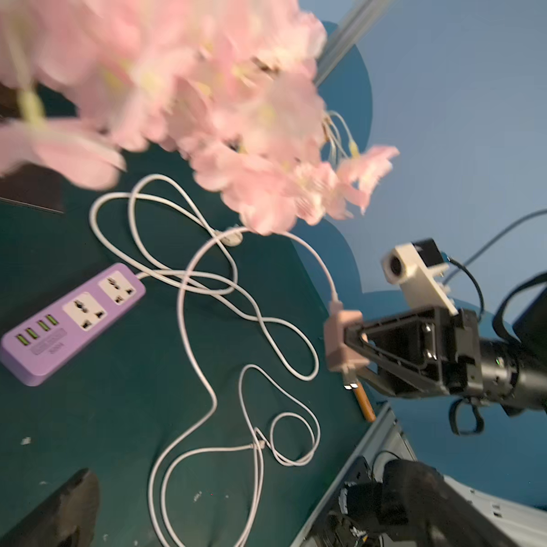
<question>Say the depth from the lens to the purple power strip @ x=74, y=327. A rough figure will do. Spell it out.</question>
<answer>Three hundred thirteen millimetres.</answer>
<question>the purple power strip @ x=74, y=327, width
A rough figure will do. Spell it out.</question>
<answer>Fifty-one millimetres.</answer>
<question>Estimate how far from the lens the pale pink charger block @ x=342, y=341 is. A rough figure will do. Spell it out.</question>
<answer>Two hundred sixty-eight millimetres.</answer>
